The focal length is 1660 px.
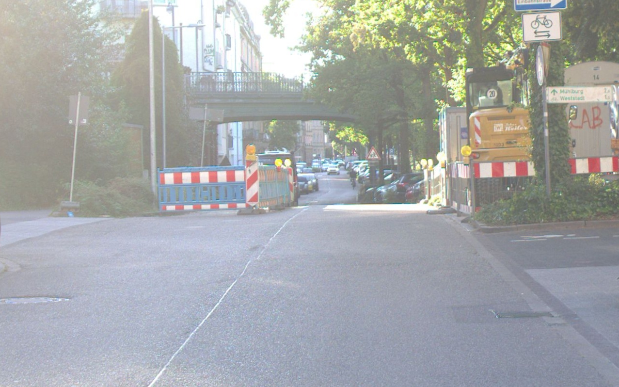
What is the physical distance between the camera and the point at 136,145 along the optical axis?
53666 mm

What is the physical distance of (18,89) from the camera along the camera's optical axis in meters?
41.7

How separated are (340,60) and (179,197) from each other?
37404 millimetres

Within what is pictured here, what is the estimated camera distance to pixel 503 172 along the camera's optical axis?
27744 mm

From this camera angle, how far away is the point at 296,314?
14.5 metres

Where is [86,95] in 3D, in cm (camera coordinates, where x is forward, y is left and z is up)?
(4442, 594, 258)

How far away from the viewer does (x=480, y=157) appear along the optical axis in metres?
31.4

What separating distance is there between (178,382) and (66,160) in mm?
38160

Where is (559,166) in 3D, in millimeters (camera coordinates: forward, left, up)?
(25602, -3867, 414)

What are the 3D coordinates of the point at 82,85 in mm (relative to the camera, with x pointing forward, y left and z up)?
(44593, 6081, 2882)

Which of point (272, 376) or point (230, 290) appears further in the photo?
point (230, 290)

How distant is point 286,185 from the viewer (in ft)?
134

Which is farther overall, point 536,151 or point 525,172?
point 536,151

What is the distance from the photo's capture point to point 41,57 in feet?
136

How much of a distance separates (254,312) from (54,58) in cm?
3050

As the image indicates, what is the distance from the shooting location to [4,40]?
139ft

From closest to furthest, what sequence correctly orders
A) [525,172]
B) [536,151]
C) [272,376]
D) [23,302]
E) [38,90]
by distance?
[272,376], [23,302], [525,172], [536,151], [38,90]

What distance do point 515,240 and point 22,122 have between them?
25583 mm

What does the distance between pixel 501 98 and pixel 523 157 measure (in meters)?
1.33

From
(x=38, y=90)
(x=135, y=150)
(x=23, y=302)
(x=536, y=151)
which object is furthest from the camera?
(x=135, y=150)

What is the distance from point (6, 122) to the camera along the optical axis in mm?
43826

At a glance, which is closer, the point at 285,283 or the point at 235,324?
the point at 235,324

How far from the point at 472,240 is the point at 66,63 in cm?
2295
